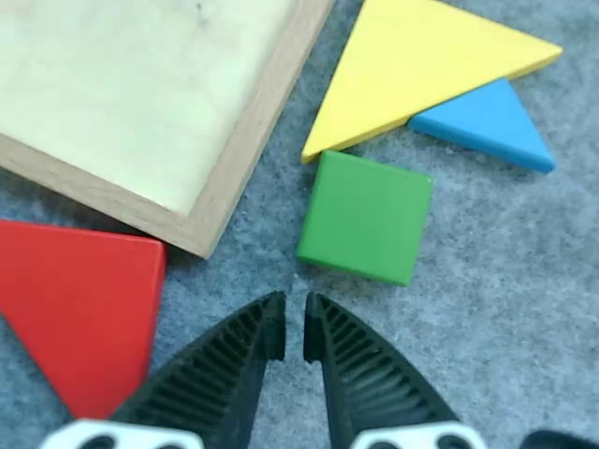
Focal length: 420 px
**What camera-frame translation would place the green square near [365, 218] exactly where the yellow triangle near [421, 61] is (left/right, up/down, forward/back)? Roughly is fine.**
2 cm to the right / 5 cm up / 1 cm forward

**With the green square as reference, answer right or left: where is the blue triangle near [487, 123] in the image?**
right

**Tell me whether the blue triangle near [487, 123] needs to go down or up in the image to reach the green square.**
down

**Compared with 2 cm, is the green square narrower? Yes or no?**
no

